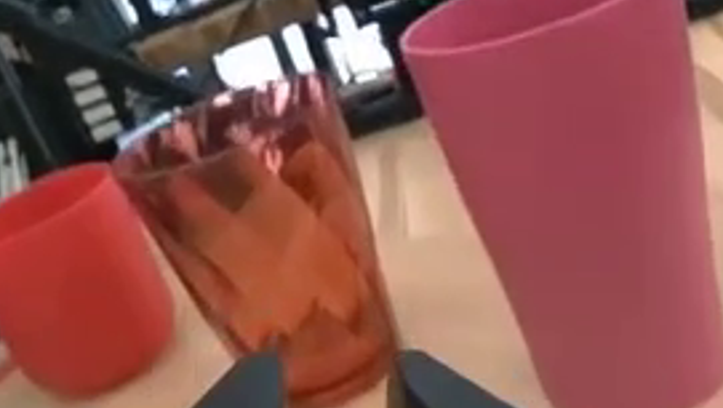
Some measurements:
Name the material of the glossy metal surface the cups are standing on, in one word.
Wood

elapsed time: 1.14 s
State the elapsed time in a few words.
1.14 seconds

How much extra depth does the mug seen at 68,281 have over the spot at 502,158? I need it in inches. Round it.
~6 inches

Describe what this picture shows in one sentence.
A gripper's dark fingertips reach toward a translucent reddish-orange tumbler standing between a red cup and a tall pink cup on a light wooden surface.

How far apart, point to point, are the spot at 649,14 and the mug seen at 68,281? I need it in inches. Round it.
~11 inches

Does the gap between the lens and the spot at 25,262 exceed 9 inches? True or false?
true

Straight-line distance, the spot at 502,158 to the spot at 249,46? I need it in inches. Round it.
~62 inches

